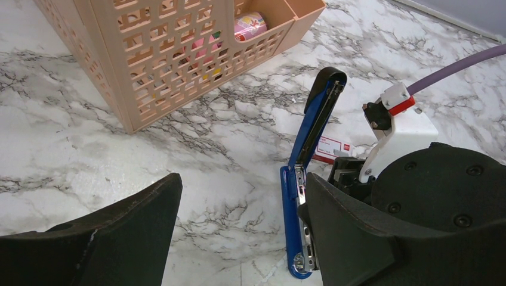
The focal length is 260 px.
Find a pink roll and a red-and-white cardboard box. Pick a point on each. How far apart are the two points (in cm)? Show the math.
Pink roll: pixel (250, 27), depth ~ 36.9 cm
Red-and-white cardboard box: pixel (332, 148), depth ~ 40.1 cm
Difference in the image plane ~ 21.6 cm
Depth difference = 40.1 - 36.9 = 3.2 cm
Distance = sqrt(difference in the image plane**2 + depth difference**2) = sqrt(21.6**2 + 3.2**2) = 21.8 cm
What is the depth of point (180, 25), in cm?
20.7
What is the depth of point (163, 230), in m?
0.117
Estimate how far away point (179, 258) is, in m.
0.306
